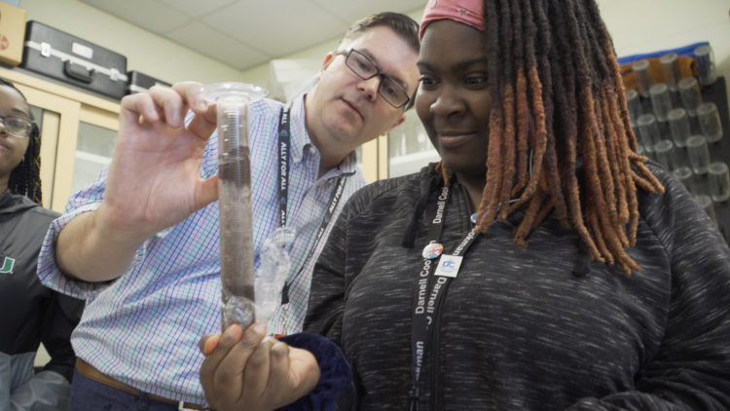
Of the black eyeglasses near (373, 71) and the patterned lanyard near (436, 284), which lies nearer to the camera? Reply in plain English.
The patterned lanyard, it seems.

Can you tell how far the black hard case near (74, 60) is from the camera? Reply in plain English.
The camera is 2284 millimetres from the black hard case near (74, 60).

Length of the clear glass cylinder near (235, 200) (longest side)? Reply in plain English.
That's around 272 millimetres.

